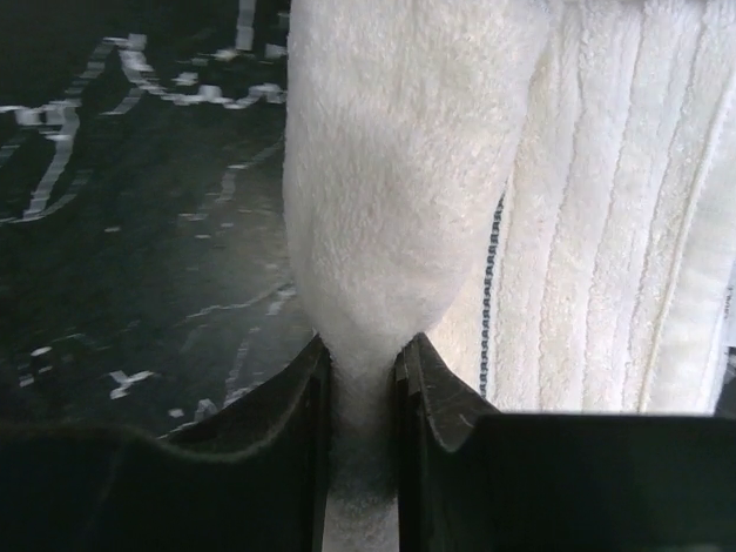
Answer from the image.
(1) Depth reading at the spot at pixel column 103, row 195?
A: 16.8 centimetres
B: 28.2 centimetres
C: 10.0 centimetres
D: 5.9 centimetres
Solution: A: 16.8 centimetres
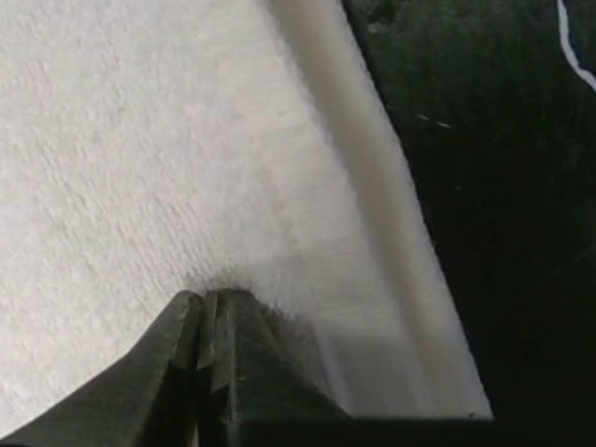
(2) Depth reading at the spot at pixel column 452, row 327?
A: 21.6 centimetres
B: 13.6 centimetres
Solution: B: 13.6 centimetres
